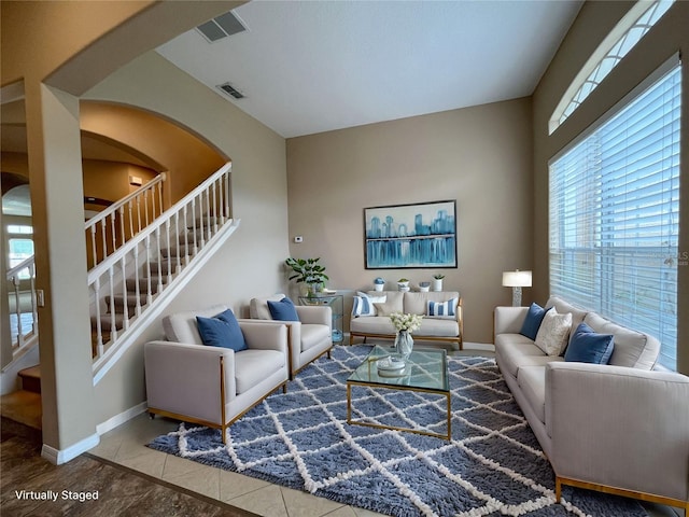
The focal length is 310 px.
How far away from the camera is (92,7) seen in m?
1.76

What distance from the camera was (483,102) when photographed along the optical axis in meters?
4.30

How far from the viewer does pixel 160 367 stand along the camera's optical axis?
2561 millimetres

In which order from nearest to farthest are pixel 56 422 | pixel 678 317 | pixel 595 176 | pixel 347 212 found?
pixel 678 317 < pixel 56 422 < pixel 595 176 < pixel 347 212

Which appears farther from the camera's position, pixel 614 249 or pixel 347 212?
pixel 347 212

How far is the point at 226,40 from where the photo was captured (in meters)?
2.90

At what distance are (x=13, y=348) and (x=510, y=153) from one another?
6281mm

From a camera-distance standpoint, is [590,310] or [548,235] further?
[548,235]

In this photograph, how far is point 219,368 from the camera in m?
2.29

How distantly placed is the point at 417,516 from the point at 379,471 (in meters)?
0.37

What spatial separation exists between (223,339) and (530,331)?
119 inches

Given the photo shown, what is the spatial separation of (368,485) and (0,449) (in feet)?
8.91

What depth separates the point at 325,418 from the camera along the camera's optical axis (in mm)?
2596

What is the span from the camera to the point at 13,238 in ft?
17.4

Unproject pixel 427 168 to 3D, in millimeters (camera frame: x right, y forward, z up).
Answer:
(1251, 4668, 1348)

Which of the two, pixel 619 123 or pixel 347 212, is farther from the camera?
pixel 347 212

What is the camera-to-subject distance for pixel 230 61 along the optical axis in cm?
326

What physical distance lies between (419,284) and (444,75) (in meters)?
2.76

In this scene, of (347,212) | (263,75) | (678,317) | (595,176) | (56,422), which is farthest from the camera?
(347,212)

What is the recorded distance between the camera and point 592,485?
1.65 metres

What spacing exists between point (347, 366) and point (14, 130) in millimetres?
5026

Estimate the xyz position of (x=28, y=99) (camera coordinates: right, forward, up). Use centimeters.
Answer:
(-217, 214, 109)

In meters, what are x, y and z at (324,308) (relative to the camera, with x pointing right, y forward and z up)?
(-0.26, 4.14, -0.67)
